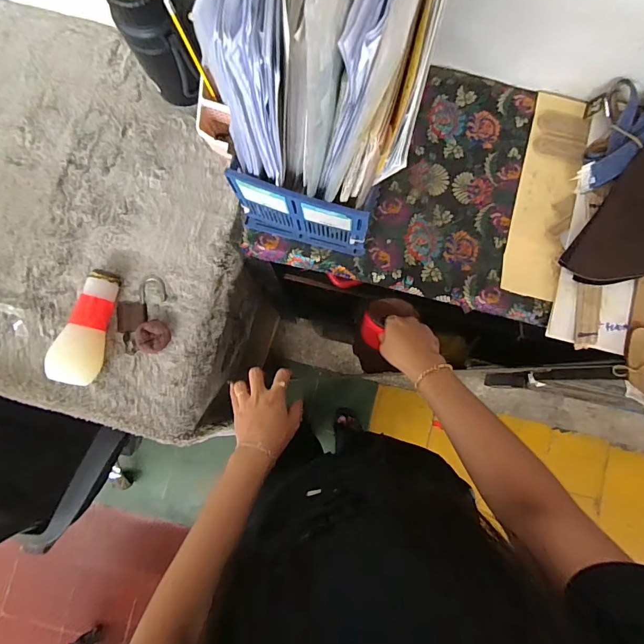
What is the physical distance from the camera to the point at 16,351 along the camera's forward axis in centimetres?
65.3

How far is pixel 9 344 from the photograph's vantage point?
0.653 m

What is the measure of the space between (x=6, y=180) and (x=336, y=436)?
1.017 meters

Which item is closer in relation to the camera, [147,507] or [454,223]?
[454,223]

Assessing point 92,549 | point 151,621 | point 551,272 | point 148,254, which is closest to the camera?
point 151,621

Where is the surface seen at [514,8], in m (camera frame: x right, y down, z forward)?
(0.237, -0.387, 0.519)

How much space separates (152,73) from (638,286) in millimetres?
790

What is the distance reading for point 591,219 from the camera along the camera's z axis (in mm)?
562

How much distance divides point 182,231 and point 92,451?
42.2 centimetres

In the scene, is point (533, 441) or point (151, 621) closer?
point (151, 621)

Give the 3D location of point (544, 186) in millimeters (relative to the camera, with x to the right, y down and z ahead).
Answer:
(312, -189, 585)

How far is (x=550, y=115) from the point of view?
0.599m

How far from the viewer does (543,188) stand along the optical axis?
58.5 centimetres

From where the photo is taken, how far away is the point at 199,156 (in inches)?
27.30

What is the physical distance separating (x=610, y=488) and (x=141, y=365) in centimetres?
147.1

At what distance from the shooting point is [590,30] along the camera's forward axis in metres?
0.532

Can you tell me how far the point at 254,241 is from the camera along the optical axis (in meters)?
0.585

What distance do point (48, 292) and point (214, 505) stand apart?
451 mm

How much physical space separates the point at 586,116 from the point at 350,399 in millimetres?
1046

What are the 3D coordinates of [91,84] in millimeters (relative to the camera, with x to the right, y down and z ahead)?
(-383, -393, 706)

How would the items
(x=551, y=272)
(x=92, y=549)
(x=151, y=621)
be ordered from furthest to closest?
(x=92, y=549)
(x=551, y=272)
(x=151, y=621)

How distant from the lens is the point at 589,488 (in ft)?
4.354

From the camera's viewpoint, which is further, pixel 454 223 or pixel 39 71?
pixel 39 71
